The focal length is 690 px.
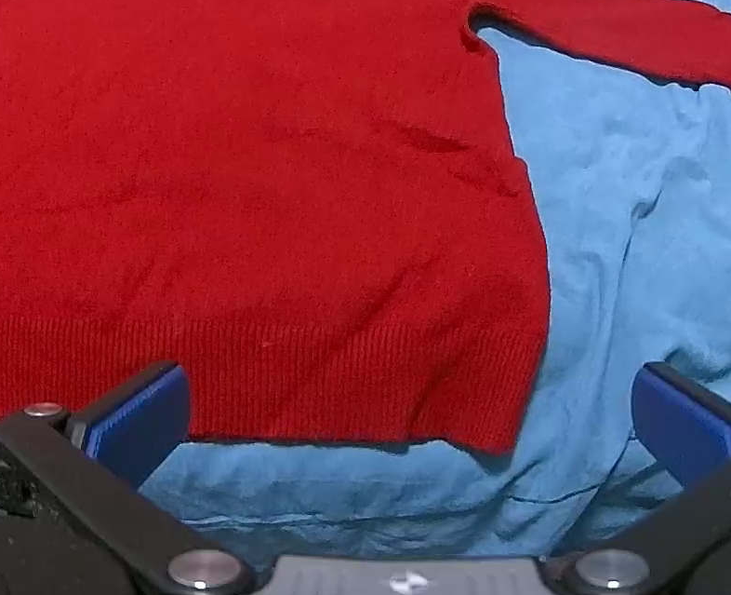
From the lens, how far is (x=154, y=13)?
49.6 cm

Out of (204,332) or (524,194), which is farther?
(524,194)

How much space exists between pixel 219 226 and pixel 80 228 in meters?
0.08

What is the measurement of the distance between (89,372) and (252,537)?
0.12 metres

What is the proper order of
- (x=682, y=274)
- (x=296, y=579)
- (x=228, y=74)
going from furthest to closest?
(x=228, y=74) > (x=682, y=274) > (x=296, y=579)

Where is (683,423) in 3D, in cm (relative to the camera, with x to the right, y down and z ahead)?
(5.1, 2.2, 10.3)

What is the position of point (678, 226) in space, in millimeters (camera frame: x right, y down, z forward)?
(199, -42, 407)

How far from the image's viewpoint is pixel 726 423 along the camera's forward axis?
0.299ft

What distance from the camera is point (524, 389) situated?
345mm

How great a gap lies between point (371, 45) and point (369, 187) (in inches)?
5.97

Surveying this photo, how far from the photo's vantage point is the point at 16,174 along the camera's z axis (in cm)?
37.3

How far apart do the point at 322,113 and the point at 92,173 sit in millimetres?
150

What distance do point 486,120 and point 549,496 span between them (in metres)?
0.24

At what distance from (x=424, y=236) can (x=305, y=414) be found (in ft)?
0.38

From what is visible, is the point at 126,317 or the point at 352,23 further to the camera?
the point at 352,23

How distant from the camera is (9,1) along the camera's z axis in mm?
503

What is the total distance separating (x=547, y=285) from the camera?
36.0cm

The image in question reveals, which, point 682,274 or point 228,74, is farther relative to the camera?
point 228,74

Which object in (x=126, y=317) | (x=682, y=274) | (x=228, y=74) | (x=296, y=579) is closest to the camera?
(x=296, y=579)

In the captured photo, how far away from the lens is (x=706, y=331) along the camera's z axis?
37.0 centimetres

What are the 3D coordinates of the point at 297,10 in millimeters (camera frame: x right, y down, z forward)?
(-56, -223, 508)

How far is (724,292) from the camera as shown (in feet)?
1.24

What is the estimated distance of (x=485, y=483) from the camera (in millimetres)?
346
